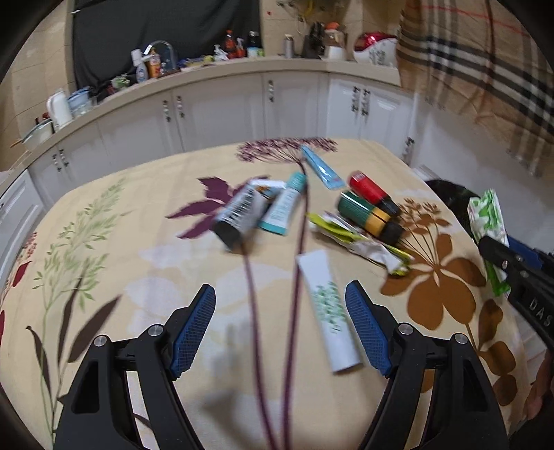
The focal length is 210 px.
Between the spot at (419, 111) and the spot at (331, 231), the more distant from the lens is the spot at (419, 111).
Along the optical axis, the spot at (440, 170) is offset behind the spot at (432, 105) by 10 centimetres.
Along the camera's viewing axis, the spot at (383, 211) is 18 centimetres out.
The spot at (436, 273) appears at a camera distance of 15 centimetres.
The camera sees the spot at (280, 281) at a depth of 16 centimetres.
